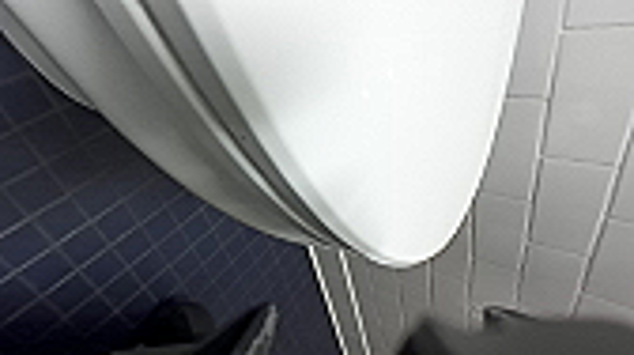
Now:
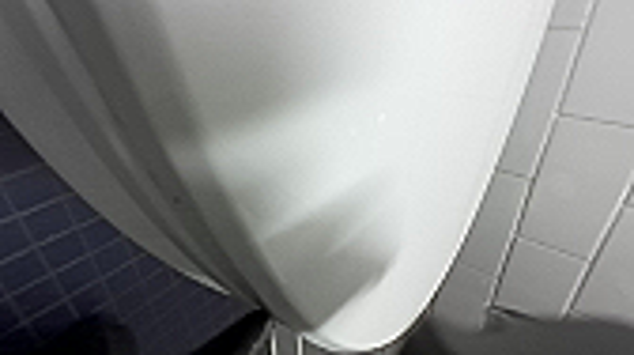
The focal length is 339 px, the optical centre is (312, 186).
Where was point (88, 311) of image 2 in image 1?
[164, 296]
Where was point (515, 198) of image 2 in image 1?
[532, 124]
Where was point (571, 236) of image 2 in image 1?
[593, 145]
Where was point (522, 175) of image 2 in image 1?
[536, 96]
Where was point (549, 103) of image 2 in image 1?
[552, 17]
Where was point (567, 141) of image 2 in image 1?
[575, 54]
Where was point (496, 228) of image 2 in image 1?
[519, 153]
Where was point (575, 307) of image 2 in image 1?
[607, 213]
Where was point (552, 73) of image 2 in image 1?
out of view
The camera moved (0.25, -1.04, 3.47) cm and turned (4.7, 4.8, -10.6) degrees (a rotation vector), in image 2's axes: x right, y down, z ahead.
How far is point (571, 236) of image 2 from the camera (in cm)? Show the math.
Match in image 1: (593, 145)
Lens distortion: small
Corrected for the turn = (593, 145) rotated by (-4.7, -4.8, 10.6) degrees = (548, 221)
Parallax in x = 548 - 571 = -23 px
Pixels from centre = 548 - 312 = 236 px
Depth = (focal length * move right - pixels from centre * move ahead) / parallax = (339 * 0.25 - 236 * 3.47) / (-23) = (84.75 - 818.92) / (-23) = -734.17 / (-23) = 31.9 cm
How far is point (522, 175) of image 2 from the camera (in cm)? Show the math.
Match in image 1: (536, 96)
Lens distortion: small
Corrected for the turn = (536, 96) rotated by (-4.7, -4.8, 10.6) degrees = (504, 166)
Parallax in x = 504 - 522 = -18 px
Pixels from centre = 504 - 312 = 192 px
Depth = (focal length * move right - pixels from centre * move ahead) / parallax = (339 * 0.25 - 192 * 3.47) / (-18) = (84.75 - 666.24) / (-18) = -581.49 / (-18) = 32.3 cm
